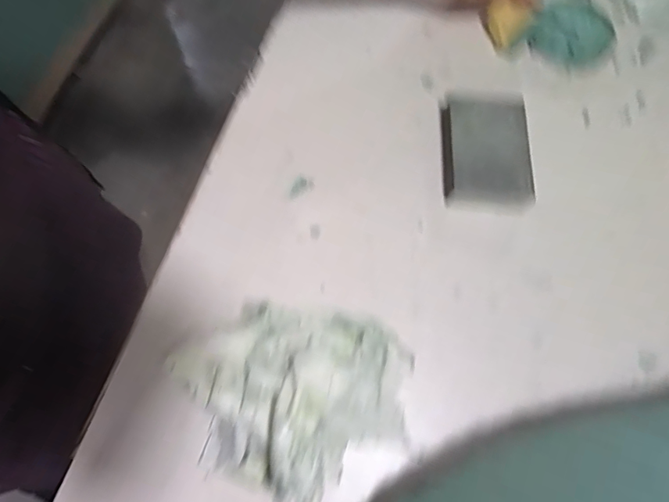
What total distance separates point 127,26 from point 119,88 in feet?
0.742

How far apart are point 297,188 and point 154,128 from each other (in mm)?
1317

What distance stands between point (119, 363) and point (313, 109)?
0.913ft

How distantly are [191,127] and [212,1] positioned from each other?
0.469m

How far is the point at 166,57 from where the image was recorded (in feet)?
5.217

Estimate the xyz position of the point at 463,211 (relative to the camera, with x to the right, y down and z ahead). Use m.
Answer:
(0.113, -0.034, 0.398)

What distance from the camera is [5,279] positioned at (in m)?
0.497

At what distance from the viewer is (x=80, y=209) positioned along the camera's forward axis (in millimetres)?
571

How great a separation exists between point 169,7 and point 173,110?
0.372 metres

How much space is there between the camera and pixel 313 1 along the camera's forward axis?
475 mm

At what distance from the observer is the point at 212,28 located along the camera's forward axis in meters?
1.623

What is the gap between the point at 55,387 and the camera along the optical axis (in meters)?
0.515

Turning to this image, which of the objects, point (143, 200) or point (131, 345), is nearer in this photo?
point (131, 345)

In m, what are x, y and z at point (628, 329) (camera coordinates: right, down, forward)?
(0.236, 0.063, 0.365)

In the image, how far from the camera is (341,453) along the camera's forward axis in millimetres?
317

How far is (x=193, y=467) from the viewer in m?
0.321

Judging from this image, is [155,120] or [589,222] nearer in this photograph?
[589,222]

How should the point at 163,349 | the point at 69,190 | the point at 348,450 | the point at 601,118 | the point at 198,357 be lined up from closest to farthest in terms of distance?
1. the point at 198,357
2. the point at 348,450
3. the point at 163,349
4. the point at 601,118
5. the point at 69,190

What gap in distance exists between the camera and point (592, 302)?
0.370 metres

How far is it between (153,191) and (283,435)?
1.357 metres

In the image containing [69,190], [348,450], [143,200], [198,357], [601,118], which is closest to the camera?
[198,357]

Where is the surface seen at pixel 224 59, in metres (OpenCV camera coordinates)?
(-0.384, -0.668, 1.613)

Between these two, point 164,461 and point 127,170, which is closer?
point 164,461
